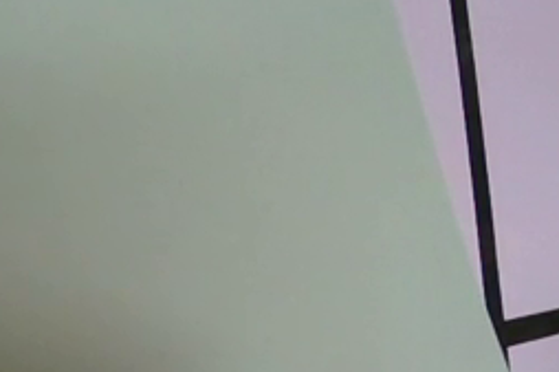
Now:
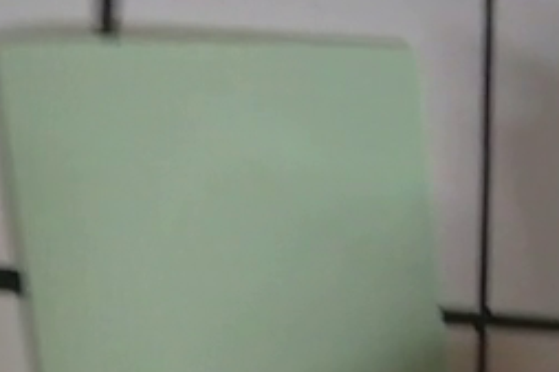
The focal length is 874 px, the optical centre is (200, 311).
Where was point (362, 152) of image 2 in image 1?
[259, 129]
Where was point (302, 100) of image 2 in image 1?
[133, 65]
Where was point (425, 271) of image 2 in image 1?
[397, 290]
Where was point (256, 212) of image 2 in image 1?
[76, 280]
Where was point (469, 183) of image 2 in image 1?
[448, 134]
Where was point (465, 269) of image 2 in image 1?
[460, 268]
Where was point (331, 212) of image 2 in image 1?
[219, 242]
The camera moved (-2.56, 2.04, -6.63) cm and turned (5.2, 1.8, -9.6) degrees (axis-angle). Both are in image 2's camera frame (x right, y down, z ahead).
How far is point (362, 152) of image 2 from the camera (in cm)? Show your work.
Match in image 1: (259, 129)
Lens distortion: small
Corrected for the turn = (259, 129) rotated by (-5.2, -1.8, 9.6) degrees = (253, 220)
Shift in x = 253 - 362 = -109 px
Pixels from centre = 253 - 200 = 53 px
Depth = (focal length · move right - pixels from centre · move ahead) / shift = (874 · (-2.56) - 53 · (-6.63)) / (-109) = (-2237.44 - (-351.39)) / (-109) = -1886.05 / (-109) = 17.3 cm
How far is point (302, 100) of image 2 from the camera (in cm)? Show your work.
Match in image 1: (133, 65)
Lens distortion: small
Corrected for the turn = (133, 65) rotated by (-5.2, -1.8, 9.6) degrees = (142, 138)
Shift in x = 142 - 302 = -160 px
Pixels from centre = 142 - 200 = -58 px
Depth = (focal length · move right - pixels from centre · move ahead) / shift = (874 · (-2.56) - (-58) · (-6.63)) / (-160) = (-2237.44 - 384.54) / (-160) = -2621.98 / (-160) = 16.4 cm
